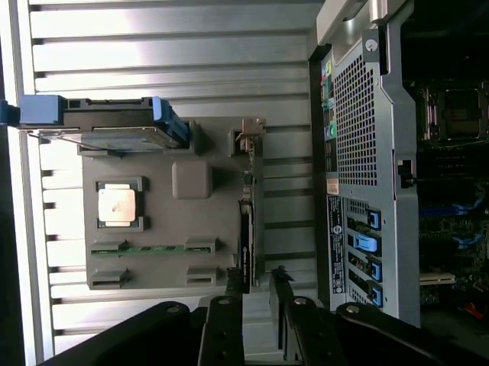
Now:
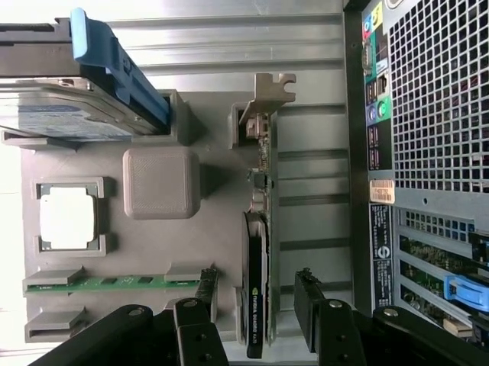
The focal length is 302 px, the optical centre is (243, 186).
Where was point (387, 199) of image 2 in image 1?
[335, 191]
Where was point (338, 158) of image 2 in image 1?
[306, 163]
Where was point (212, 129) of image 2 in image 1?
[217, 143]
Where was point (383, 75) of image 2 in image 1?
[332, 108]
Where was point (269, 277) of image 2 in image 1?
[254, 240]
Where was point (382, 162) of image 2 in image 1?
[333, 166]
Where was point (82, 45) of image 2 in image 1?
[159, 114]
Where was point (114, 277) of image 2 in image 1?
[148, 246]
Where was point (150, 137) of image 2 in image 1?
[175, 150]
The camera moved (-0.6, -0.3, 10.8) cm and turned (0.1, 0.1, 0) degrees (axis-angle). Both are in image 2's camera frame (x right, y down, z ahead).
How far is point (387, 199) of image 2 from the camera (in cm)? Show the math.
In image 1: (335, 191)
Lens distortion: small
Without the rotation = (335, 191) rotated by (-0.1, -0.1, 0) degrees = (334, 192)
Parallax in x = 334 − 387 = -53 px
Pixels from centre = 334 − 243 = 91 px
Depth = (focal length × move right − pixels from centre × move ahead) ÷ parallax = (302 × (-0.6) − 91 × 10.8) ÷ (-53) = (-181.2 − 982.8) ÷ (-53) = -1164 ÷ (-53) = 22.0 cm
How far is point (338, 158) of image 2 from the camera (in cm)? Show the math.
In image 1: (306, 163)
Lens distortion: small
Without the rotation = (306, 163) rotated by (-0.1, -0.1, 0) degrees = (305, 164)
Parallax in x = 305 − 338 = -33 px
Pixels from centre = 305 − 243 = 62 px
Depth = (focal length × move right − pixels from centre × move ahead) ÷ parallax = (302 × (-0.6) − 62 × 10.8) ÷ (-33) = (-181.2 − 669.6) ÷ (-33) = -850.8 ÷ (-33) = 25.8 cm
